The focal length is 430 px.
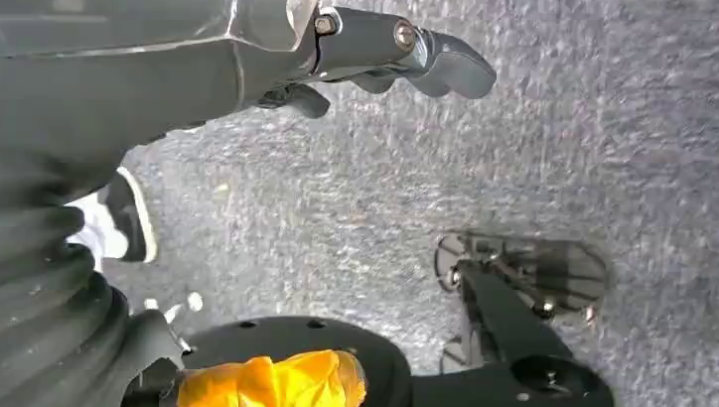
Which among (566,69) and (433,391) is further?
(566,69)

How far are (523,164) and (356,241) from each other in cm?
26.3

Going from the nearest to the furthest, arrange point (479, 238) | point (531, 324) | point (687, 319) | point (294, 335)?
point (294, 335)
point (531, 324)
point (687, 319)
point (479, 238)

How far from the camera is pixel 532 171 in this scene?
46.7 cm

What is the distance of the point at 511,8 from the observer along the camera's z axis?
45.5 centimetres

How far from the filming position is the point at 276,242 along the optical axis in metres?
0.72

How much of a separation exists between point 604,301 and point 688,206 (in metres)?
0.13

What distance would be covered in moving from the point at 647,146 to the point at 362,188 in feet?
1.13

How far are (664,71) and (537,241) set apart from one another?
0.21 meters

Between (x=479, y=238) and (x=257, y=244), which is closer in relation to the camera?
(x=479, y=238)

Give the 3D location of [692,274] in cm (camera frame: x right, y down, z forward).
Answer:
(32.4, 6.9, 39.5)

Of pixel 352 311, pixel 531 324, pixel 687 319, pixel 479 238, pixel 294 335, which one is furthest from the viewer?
pixel 352 311

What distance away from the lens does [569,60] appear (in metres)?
0.43

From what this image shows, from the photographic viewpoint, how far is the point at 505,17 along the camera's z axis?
45.9 cm

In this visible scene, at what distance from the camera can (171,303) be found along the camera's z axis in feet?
3.00

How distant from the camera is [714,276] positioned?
0.39 metres

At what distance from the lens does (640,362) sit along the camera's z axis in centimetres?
43.2

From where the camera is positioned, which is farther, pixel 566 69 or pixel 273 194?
pixel 273 194

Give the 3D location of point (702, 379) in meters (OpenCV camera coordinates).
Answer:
(0.340, 0.175, 0.403)

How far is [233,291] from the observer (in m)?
0.80

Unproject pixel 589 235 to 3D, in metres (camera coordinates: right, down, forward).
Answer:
(0.246, 0.035, 0.443)

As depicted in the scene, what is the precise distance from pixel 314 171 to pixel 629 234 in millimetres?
421

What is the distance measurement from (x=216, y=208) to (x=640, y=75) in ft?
2.22
